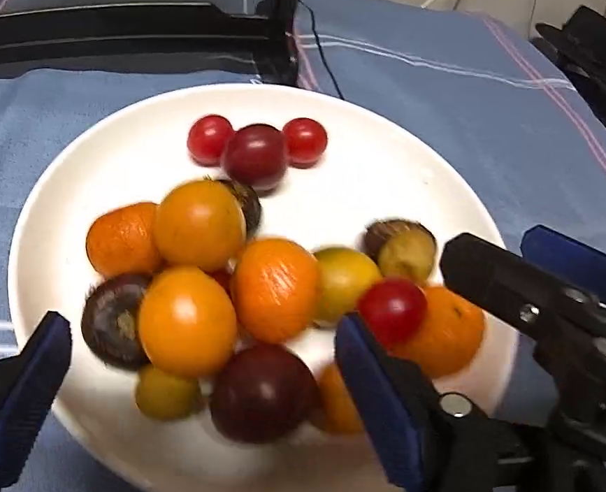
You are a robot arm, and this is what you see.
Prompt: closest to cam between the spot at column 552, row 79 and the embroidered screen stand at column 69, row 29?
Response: The embroidered screen stand at column 69, row 29 is closer.

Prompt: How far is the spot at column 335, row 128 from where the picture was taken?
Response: Somewhere near 281 mm.

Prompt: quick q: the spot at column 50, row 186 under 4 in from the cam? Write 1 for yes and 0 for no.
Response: 0

